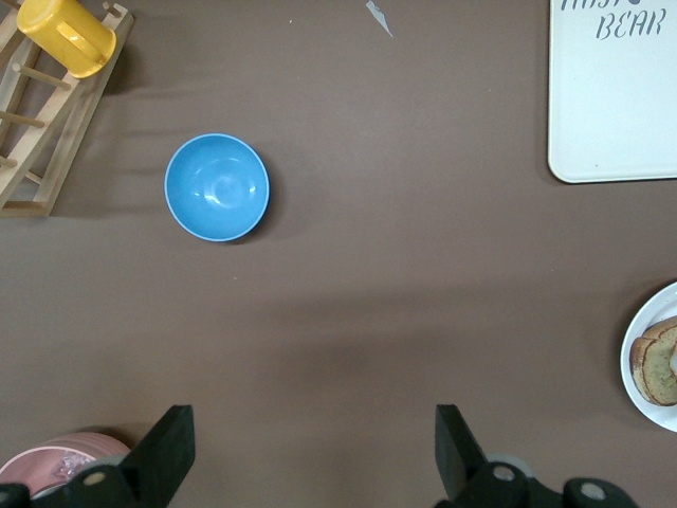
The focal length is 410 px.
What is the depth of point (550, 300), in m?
0.564
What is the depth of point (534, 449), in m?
0.591
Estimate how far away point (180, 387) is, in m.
0.608
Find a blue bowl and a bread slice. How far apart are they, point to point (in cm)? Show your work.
Blue bowl: pixel (217, 185), depth ≈ 55.2 cm
Bread slice: pixel (652, 349), depth ≈ 53.0 cm
Gap in the image plane ≈ 61.3 cm
Depth gap = 55.2 - 53.0 = 2.2 cm
Distance = √(gap in the image plane² + depth gap²) = √(61.3² + 2.2²) = 61.3 cm
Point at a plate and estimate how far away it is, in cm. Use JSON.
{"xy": [661, 306], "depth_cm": 54.1}
